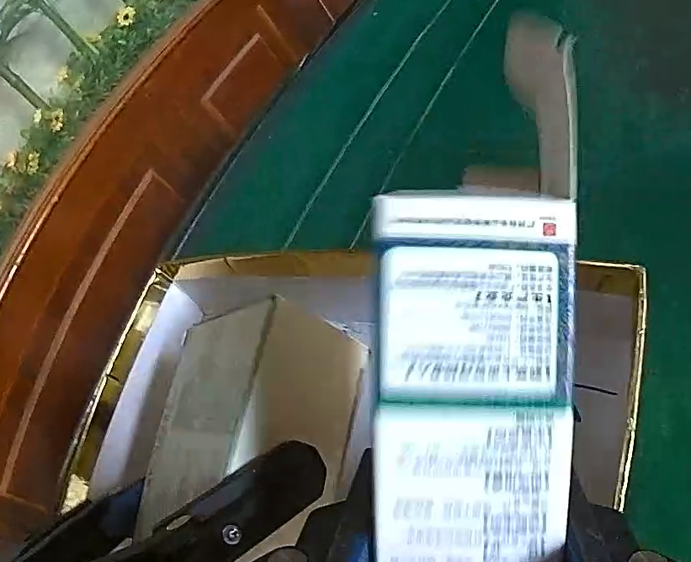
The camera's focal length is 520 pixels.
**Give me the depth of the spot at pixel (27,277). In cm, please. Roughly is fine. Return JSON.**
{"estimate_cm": 79}

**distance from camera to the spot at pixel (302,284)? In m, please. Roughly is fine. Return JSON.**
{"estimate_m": 0.20}

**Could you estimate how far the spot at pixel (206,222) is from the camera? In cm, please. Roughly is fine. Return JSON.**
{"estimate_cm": 34}

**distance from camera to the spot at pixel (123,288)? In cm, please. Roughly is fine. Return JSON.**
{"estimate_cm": 95}

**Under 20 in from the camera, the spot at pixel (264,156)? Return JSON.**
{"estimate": true}

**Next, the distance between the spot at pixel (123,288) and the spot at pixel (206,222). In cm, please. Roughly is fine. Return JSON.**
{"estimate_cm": 70}

